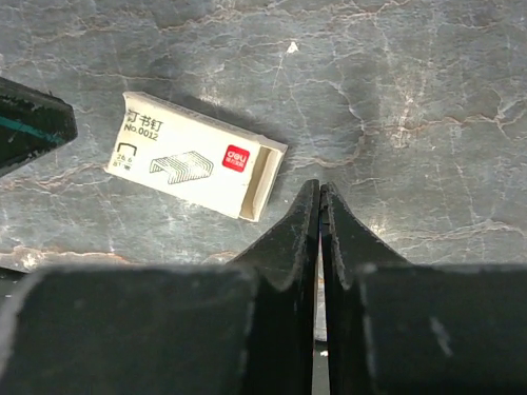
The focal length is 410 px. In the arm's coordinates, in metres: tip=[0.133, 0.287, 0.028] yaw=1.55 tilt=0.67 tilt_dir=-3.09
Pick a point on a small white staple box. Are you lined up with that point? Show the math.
Small white staple box: at (173, 150)
Where the gripper would land if lowered vertically: (322, 176)
Error right in the image: about -0.058 m
Error up in the image: about 0.012 m
Image right, in the arm's axes = (cos(yaw), sin(yaw)) = (cos(1.55), sin(1.55)) = (0.021, 1.000)
Image up, in the arm's axes = (-sin(yaw), cos(yaw)) = (-1.000, 0.021)
Move = error right * image right + error up * image up = -0.058 * (0.021, 1.000) + 0.012 * (-1.000, 0.021) = (-0.013, -0.058) m
Target = tip + move = (0.133, 0.287) + (-0.013, -0.058) = (0.120, 0.229) m
Distance to move = sqrt((-0.013)^2 + (-0.058)^2) = 0.059 m
Lined up (within 0.02 m)? 0.059 >= 0.02, so no
